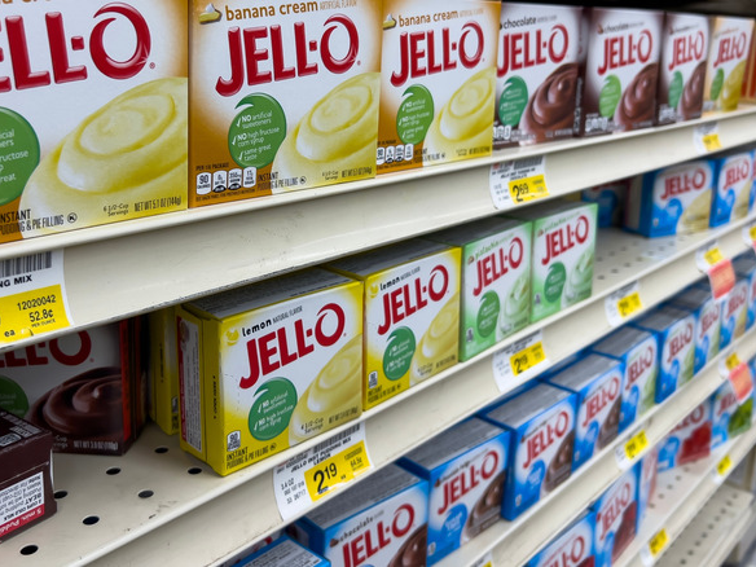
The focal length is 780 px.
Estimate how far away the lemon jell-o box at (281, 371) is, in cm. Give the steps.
Endpoints: (268, 279), (267, 458)
Real size ≈ 8.4 cm
Apparent size = √((268 − 267)² + (458 − 279)²) = 179 px
Depth = focal length × real size ÷ apparent size = 780 × 8.4 ÷ 179 = 36.6 cm
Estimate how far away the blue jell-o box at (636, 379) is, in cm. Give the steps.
Endpoints: (617, 330), (644, 412)
Real size ≈ 8.0 cm
Apparent size = √((644 − 617)² + (412 − 330)²) = 86 px
Depth = focal length × real size ÷ apparent size = 780 × 8.0 ÷ 86 = 72.6 cm
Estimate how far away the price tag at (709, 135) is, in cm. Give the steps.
Endpoints: (708, 123), (707, 152)
Real size ≈ 2.6 cm
Apparent size = √((708 − 707)² + (152 − 123)²) = 29 px
Depth = focal length × real size ÷ apparent size = 780 × 2.6 ÷ 29 = 69.9 cm
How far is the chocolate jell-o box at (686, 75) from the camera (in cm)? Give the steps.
Endpoints: (688, 14), (677, 122)
Real size ≈ 8.6 cm
Apparent size = √((688 − 677)² + (122 − 14)²) = 109 px
Depth = focal length × real size ÷ apparent size = 780 × 8.6 ÷ 109 = 61.5 cm
